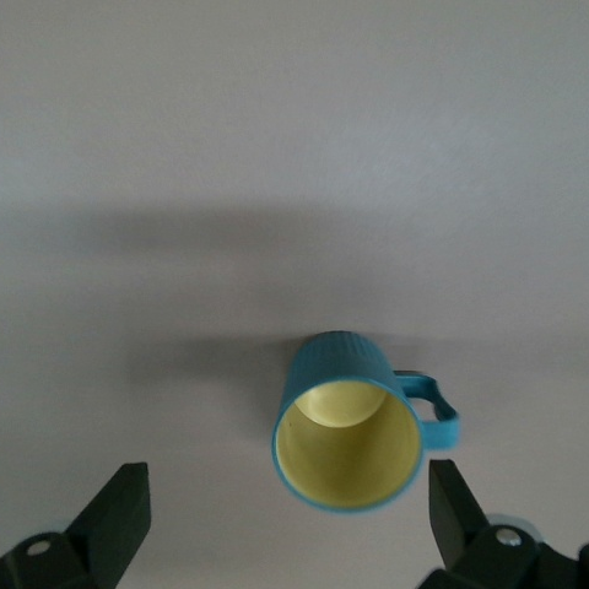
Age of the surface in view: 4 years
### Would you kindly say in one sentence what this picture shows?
A blue mug with a yellow interior sits on a plain pale grey surface, with two black gripper fingers visible at the bottom of the picture.

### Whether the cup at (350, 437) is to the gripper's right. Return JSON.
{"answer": true}

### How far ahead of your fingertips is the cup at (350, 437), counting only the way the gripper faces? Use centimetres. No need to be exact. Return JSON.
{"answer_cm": 17}

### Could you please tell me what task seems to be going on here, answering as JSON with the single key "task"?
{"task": "The gripper appears to be approaching a mug, possibly to pick it up"}

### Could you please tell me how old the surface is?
4 years

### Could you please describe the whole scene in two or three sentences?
A ribbed blue mug with a yellow inside rests on a smooth, pale grey surface, its open end facing the camera and its handle pointing to the right. Two dark gripper fingers reach in from the bottom left and bottom right corners. Soft shadows fall across the surface, which is otherwise mostly bare.

